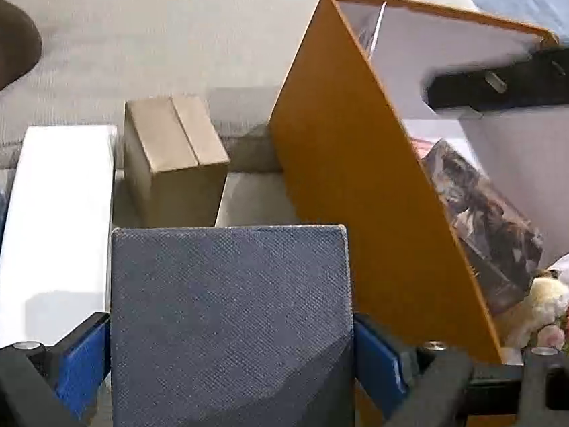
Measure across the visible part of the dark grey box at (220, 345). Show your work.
Real size ≈ 6.0 cm
Opposite edges: (109, 348), (352, 343)
Apparent size = sqrt((352 - 109)^2 + (348 - 343)^2) = 243 px
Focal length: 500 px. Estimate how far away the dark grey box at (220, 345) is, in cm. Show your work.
Distance = focal length * real size / apparent size = 500 * 6.0 / 243 = 12.3 cm
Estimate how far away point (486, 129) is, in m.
0.40
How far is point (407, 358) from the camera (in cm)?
9.8
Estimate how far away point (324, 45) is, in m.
0.26
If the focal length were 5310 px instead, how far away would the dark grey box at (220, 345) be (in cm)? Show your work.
Distance = focal length * real size / apparent size = 5310 * 6.0 / 243 = 131.1 cm
